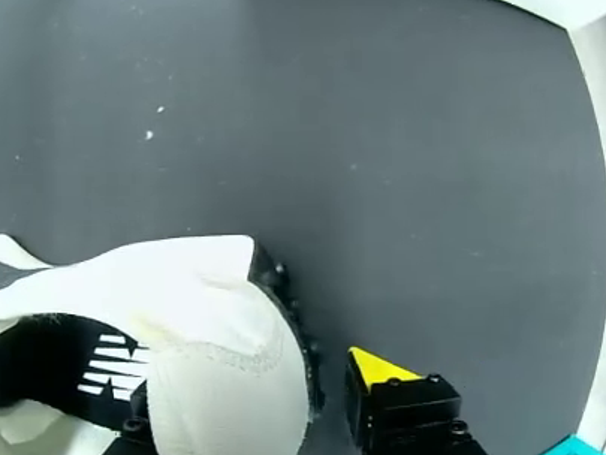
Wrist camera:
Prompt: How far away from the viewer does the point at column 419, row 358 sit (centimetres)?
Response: 16.0

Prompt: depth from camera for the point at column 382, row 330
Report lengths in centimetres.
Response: 15.8

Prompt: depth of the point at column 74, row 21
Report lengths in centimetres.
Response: 13.8

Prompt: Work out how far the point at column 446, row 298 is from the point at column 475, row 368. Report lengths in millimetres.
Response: 57

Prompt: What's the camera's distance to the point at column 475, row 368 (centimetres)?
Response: 16.4

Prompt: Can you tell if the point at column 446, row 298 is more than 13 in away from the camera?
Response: no

